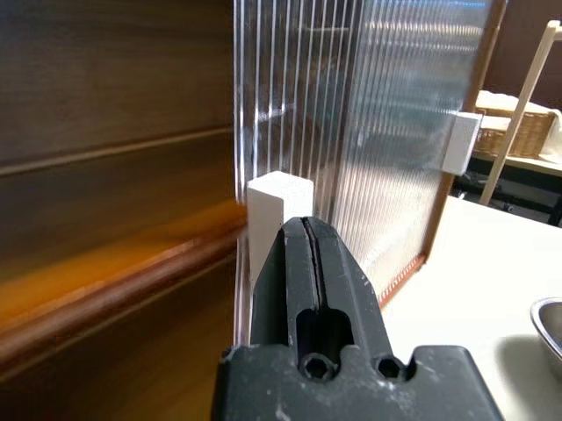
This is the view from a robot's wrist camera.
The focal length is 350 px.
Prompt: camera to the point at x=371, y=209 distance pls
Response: Looks like 21.2 centimeters.

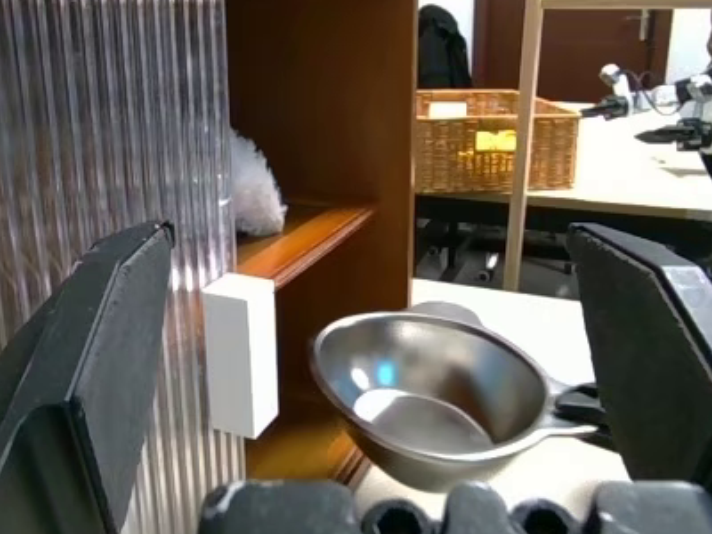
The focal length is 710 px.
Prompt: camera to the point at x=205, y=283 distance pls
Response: Looks like 29.0 centimeters.

